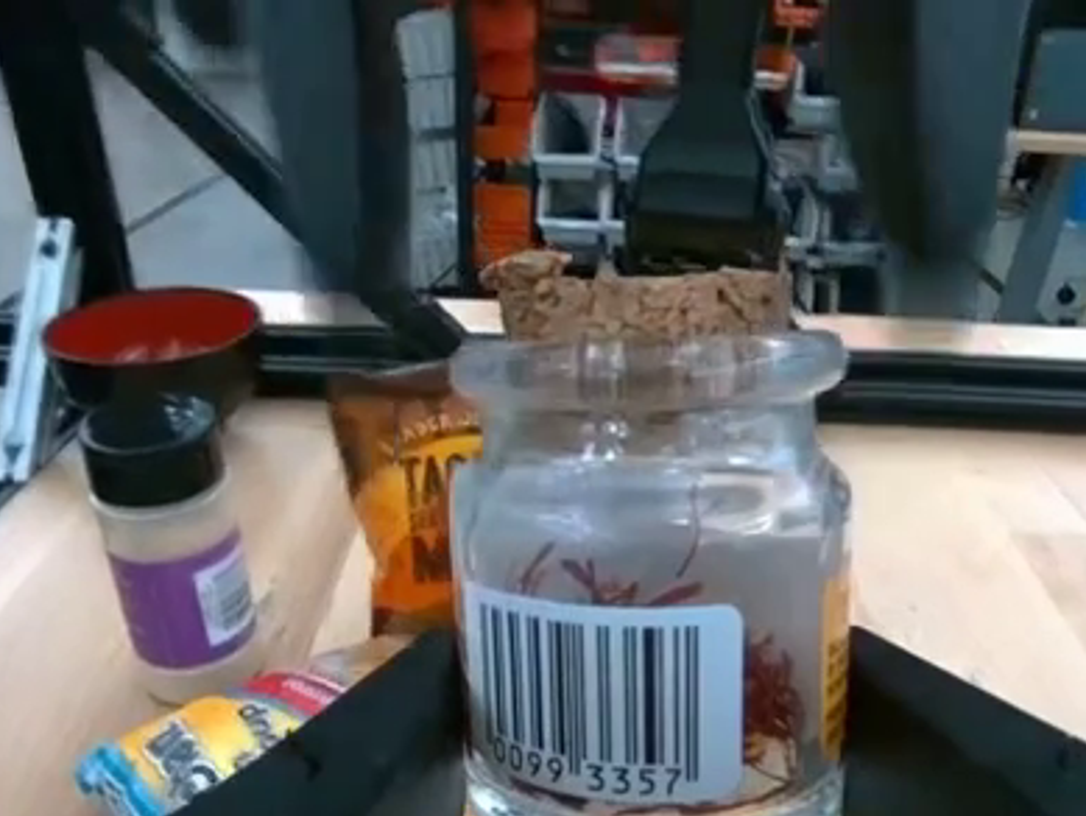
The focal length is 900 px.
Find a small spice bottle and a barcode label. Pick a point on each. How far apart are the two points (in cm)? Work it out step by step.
Small spice bottle: pixel (149, 442), depth ≈ 29.0 cm
Barcode label: pixel (601, 683), depth ≈ 8.0 cm
Gap across the image ≈ 14.0 cm
Depth gap = 29.0 - 8.0 = 21.0 cm
Total distance = √(gap across the image² + depth gap²) = √(14.0² + 21.0²) = 25.2 cm
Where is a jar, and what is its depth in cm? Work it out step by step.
Position in the image: (651, 493)
Opposite edges: (462, 610), (847, 610)
Size in the image = 847 - 462 = 385 px
Actual size ≈ 3.7 cm
Distance = focal length · actual size / size in the image = 900 · 3.7 / 385 = 8.6 cm
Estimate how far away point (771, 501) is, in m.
0.081
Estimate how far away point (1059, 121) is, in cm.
187.7
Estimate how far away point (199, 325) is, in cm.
50.8
